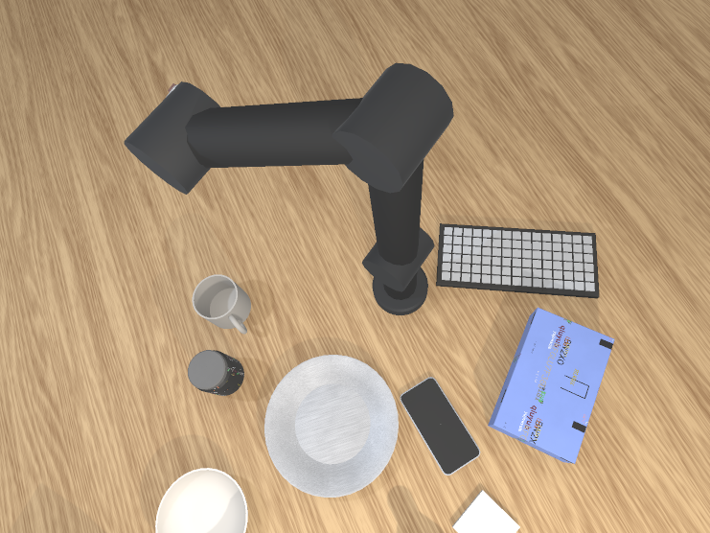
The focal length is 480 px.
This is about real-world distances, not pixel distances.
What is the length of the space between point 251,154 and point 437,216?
1.893 feet

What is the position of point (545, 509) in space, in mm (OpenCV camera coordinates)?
(314, 399, 786)

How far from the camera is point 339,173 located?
1044 millimetres

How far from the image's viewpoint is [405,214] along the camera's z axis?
0.56 metres

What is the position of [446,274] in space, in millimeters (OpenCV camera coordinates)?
(176, 15, 923)

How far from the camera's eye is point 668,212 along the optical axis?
0.94 meters

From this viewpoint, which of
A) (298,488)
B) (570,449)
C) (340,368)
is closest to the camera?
(570,449)

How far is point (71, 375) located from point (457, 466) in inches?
29.69

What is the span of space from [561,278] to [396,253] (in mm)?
400

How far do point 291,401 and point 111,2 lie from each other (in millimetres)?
1183

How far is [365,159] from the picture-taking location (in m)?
0.44

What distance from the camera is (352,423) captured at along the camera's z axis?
861mm

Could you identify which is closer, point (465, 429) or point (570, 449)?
point (570, 449)

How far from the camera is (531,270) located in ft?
2.98

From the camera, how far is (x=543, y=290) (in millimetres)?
895

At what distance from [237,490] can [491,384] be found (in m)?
0.48

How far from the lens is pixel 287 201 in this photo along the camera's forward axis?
3.391ft

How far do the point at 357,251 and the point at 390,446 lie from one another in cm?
37.6

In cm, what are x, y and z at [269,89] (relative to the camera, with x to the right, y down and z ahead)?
(-20.4, -42.3, 114.3)

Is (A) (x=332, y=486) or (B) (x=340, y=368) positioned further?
(B) (x=340, y=368)

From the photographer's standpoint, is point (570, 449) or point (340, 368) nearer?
point (570, 449)

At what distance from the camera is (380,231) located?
2.039 ft

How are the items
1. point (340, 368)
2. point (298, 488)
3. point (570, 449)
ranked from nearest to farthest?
point (570, 449)
point (298, 488)
point (340, 368)
